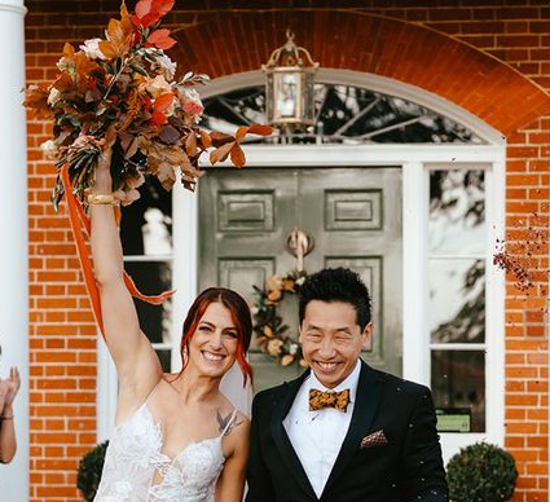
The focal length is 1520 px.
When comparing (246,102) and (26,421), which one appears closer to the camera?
(26,421)

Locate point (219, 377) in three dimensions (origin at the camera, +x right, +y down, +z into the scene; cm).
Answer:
(-18, 42, 498)

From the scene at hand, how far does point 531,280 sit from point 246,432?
391cm

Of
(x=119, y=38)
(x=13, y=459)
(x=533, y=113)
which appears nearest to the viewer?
(x=119, y=38)

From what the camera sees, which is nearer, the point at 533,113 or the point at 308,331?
the point at 308,331

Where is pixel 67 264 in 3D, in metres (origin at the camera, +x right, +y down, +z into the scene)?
(-1.33, 0.09, 9.71)

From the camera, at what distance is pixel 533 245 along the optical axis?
9.14 m

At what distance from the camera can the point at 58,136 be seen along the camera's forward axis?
4.83 meters

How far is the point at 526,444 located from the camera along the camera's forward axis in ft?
31.2

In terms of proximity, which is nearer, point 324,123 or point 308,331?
point 308,331

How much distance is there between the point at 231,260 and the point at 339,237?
726 millimetres

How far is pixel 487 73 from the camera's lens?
9.58m

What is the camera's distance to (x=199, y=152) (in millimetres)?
4936

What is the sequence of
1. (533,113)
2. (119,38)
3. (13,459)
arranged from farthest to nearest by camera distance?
1. (533,113)
2. (13,459)
3. (119,38)

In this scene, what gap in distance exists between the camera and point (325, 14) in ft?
31.6

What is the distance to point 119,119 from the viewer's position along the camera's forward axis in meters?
4.71

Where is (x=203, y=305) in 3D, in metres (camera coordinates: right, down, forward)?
(-0.23, 0.18, 4.89)

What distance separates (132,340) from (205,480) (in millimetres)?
520

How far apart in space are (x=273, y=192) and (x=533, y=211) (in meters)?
1.67

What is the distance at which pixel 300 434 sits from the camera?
15.6 feet

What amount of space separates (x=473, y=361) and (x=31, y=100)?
18.1ft

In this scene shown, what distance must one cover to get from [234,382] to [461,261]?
4668 millimetres

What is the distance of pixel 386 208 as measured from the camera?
9.84 m
